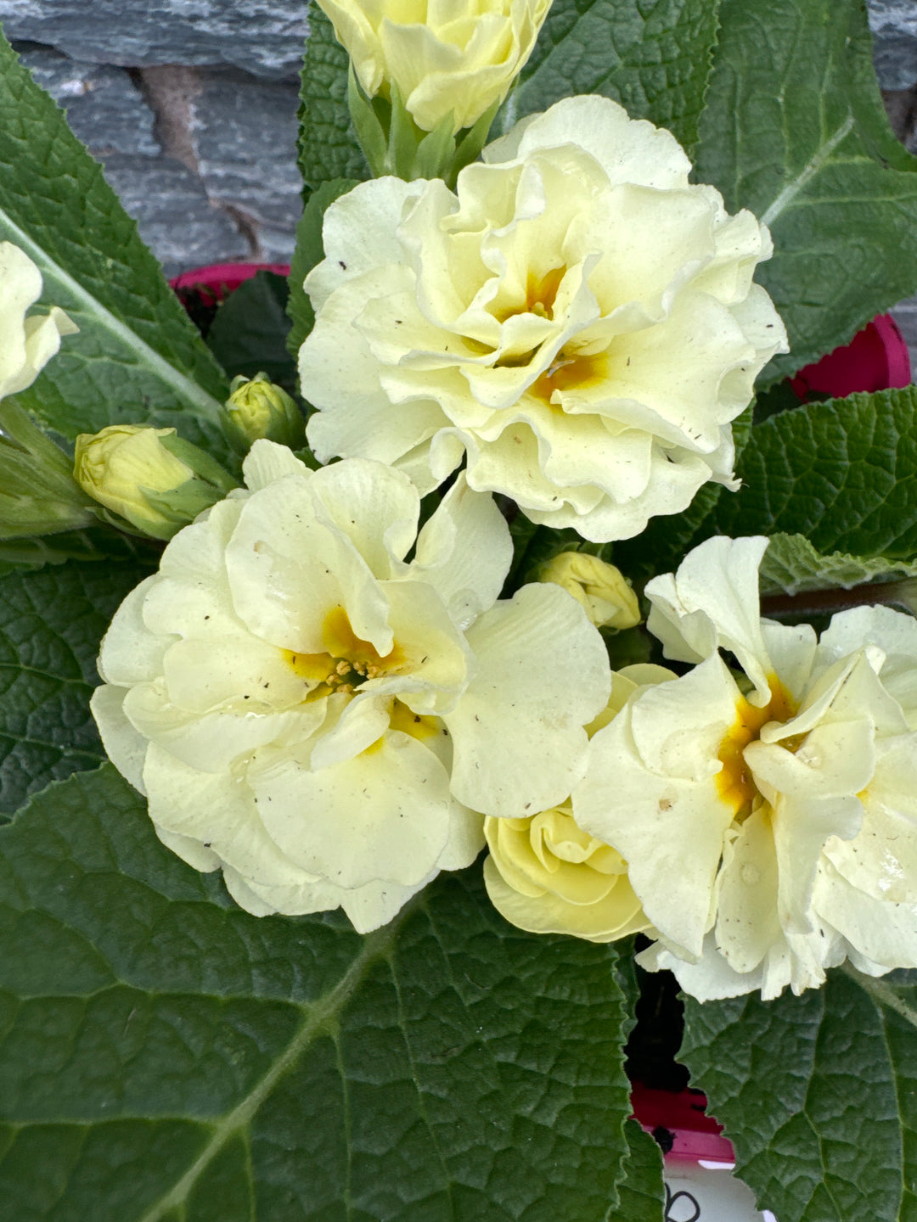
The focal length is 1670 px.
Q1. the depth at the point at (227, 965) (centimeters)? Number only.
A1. 18.5

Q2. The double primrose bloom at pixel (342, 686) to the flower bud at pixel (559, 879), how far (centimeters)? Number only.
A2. 3.1

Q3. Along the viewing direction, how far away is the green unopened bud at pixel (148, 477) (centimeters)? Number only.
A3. 17.4

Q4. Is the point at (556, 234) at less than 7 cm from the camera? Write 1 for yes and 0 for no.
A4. 0

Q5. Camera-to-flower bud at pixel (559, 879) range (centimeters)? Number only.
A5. 17.3

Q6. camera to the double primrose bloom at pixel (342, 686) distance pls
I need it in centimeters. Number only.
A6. 16.6

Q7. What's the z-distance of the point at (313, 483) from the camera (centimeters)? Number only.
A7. 15.6

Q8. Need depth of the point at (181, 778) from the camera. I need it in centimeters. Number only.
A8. 16.1

